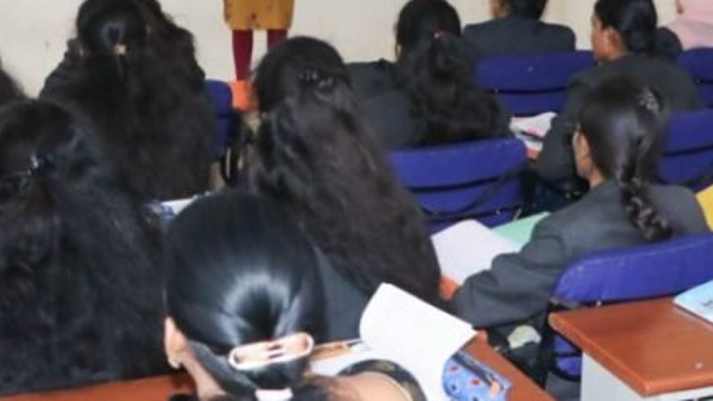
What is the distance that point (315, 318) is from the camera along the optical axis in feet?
5.37

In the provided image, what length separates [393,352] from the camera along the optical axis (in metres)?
2.46

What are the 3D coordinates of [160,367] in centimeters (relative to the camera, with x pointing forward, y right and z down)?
(259, -34, 29)

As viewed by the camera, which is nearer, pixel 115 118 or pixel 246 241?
pixel 246 241

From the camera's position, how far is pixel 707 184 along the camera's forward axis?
4.51 metres

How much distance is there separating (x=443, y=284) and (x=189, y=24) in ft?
15.9

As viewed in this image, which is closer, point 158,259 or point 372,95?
point 158,259

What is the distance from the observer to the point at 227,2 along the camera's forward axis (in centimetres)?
712

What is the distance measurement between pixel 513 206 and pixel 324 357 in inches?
73.8

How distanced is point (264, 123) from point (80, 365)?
0.66 meters

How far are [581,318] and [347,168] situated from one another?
525mm

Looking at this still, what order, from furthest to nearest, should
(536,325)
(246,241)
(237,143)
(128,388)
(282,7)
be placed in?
(282,7)
(237,143)
(536,325)
(128,388)
(246,241)

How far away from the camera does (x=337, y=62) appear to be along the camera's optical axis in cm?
338

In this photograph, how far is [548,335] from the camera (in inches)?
115

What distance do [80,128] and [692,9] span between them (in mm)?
3625

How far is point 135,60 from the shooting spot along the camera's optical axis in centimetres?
394

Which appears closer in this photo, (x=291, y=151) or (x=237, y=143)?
(x=291, y=151)

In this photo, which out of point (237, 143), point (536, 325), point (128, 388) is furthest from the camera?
point (237, 143)

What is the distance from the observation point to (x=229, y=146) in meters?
5.01

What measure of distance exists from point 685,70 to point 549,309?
228 centimetres

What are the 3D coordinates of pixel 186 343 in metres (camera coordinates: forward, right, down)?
(1.66, -0.19, 0.16)

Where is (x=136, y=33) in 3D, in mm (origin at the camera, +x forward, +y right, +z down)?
(3966, -589, -446)

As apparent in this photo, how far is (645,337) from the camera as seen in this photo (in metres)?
2.74
